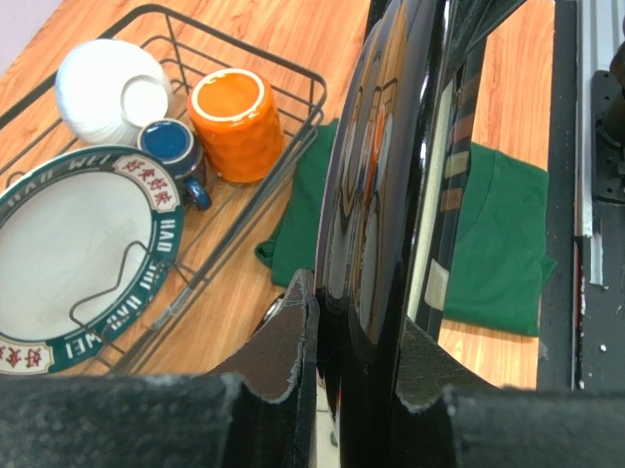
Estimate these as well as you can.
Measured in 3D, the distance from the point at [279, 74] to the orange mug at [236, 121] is 0.208 m.
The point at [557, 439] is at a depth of 0.030 m.
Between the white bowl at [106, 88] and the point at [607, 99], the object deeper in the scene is the point at [607, 99].
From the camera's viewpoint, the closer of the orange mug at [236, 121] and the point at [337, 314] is the point at [337, 314].
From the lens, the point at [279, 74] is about 0.639 m away.
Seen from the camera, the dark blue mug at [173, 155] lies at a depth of 0.462 m.
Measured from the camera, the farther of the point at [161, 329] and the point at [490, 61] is the point at [490, 61].
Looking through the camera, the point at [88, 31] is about 0.701 m away.
